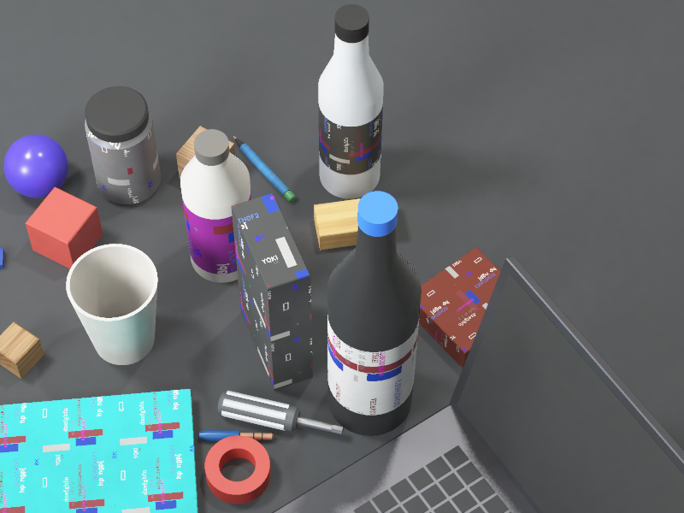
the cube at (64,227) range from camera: 1.48 meters.
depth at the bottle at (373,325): 1.26 meters.
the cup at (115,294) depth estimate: 1.46 meters.
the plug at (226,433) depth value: 1.41 meters.
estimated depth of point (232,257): 1.47 meters.
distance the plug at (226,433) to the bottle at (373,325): 0.22 meters.
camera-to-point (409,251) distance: 1.53 meters.
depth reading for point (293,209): 1.55 meters.
